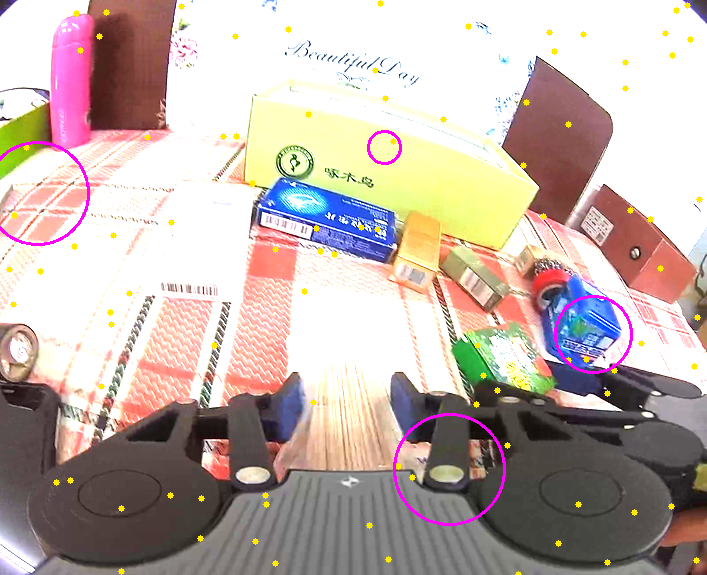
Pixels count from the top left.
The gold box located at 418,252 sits 24.2 centimeters from the camera.
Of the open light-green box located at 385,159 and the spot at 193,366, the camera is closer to the spot at 193,366.
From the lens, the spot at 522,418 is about 8.5 centimeters away.
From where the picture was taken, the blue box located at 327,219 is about 25.0 centimeters away.
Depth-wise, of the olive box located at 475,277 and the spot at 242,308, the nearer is the spot at 242,308.
